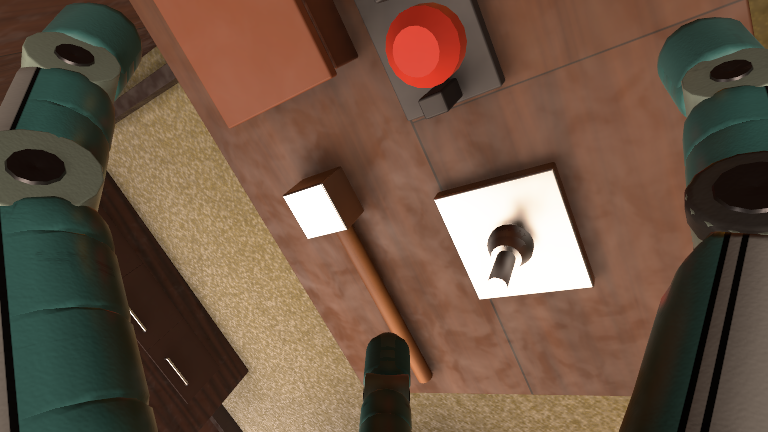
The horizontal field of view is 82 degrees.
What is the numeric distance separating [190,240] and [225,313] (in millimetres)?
420

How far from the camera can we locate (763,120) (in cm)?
7.4

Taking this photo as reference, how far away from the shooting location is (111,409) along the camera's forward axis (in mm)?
51

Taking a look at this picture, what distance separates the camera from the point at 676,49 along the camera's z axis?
10.0 centimetres

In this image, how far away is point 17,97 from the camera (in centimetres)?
7.5

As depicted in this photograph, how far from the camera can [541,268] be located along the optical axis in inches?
15.88

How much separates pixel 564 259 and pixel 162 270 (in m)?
2.08

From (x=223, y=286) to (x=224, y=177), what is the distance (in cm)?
61.5

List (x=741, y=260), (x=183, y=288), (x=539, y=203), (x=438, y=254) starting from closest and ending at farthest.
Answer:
(x=741, y=260), (x=539, y=203), (x=438, y=254), (x=183, y=288)

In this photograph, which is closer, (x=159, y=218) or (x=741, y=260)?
(x=741, y=260)

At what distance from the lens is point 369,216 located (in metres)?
0.47

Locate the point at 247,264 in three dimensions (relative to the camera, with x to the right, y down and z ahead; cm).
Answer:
(-58.3, 20.7, 190.5)

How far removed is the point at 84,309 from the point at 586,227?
1.276ft

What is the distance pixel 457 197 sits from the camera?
40.2 cm

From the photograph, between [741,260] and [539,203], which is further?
[539,203]

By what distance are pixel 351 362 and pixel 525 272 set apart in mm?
310

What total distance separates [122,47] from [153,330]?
218.9cm

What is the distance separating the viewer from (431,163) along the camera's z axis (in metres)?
0.41

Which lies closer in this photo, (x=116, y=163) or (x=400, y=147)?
(x=400, y=147)

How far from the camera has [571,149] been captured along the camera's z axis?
35.5 centimetres

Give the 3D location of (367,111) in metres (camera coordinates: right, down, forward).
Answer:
(-0.015, -0.097, 0.413)

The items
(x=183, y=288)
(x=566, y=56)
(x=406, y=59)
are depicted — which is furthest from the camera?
(x=183, y=288)

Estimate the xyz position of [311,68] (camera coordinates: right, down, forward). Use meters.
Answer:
(-0.056, -0.114, 0.346)
